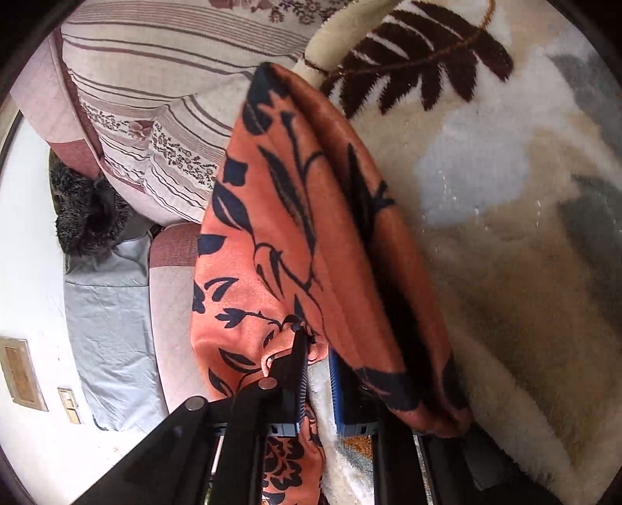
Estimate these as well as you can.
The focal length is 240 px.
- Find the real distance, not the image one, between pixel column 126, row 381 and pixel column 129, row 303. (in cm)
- 26.4 cm.
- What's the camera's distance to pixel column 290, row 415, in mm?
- 63 mm.
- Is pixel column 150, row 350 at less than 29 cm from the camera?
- No.
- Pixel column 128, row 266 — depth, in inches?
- 22.1 in.
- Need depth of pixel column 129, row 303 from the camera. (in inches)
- 21.7 in.
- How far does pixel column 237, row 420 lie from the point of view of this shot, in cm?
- 5.5 cm.
